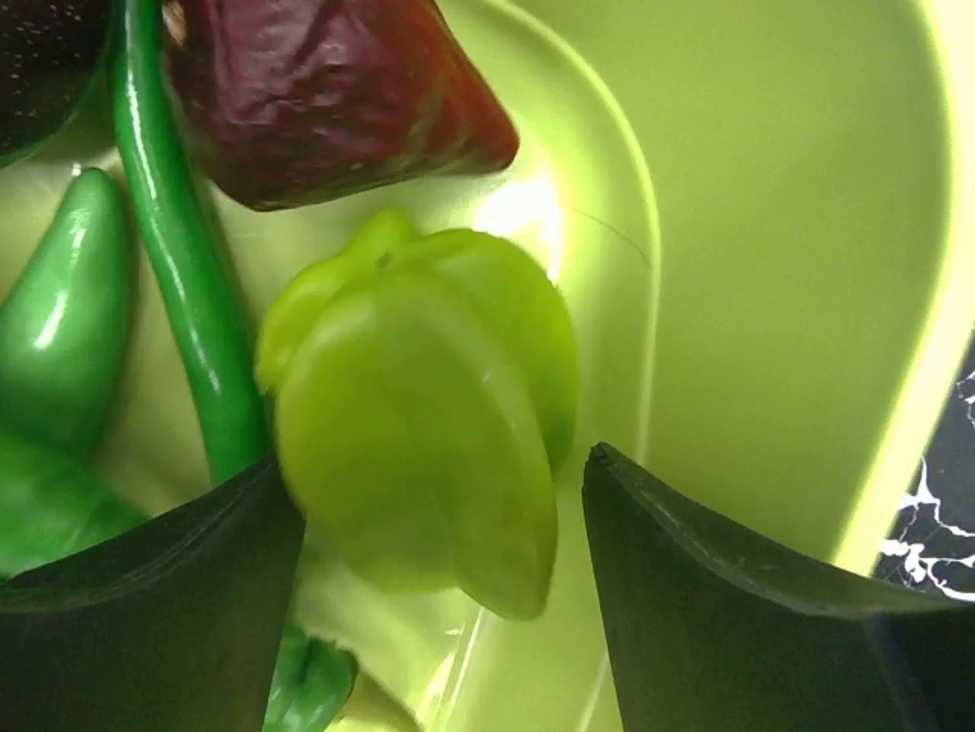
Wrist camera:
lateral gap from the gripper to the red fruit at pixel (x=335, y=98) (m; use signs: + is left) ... 0.015
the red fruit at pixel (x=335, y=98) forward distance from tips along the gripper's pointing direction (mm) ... 11
